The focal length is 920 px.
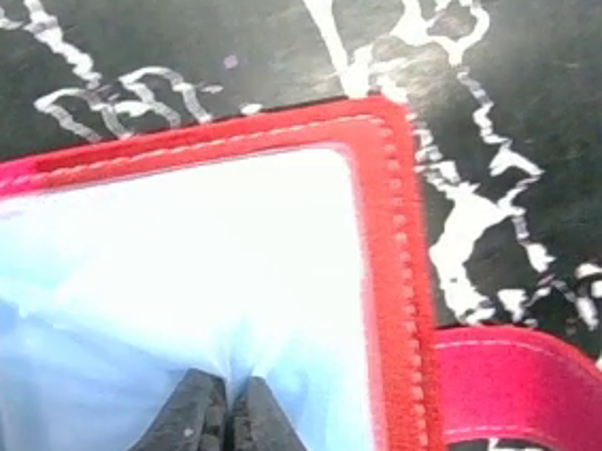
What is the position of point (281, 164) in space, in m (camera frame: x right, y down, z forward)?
(-0.003, -0.009, 0.142)

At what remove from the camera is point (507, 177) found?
154 mm

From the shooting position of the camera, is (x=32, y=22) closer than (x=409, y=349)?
Yes

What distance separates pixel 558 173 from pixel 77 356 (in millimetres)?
84

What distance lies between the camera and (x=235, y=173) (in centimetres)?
14.1

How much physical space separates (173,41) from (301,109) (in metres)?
0.022

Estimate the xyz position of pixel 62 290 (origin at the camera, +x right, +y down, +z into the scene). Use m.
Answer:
(-0.037, 0.010, 0.140)

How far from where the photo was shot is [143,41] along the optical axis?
0.137 metres

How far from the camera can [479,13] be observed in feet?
0.479

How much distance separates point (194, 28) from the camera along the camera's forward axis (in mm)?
138

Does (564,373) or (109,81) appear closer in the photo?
(109,81)

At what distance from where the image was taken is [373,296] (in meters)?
0.151

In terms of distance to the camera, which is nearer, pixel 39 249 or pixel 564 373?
pixel 39 249

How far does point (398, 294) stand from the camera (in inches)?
5.97

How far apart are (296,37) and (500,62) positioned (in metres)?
0.033

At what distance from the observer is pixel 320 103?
14.5 centimetres

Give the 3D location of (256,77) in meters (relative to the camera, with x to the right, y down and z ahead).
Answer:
(-0.007, -0.022, 0.142)

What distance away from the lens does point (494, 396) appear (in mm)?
162

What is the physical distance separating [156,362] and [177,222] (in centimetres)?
2.3

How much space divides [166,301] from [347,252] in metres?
0.030
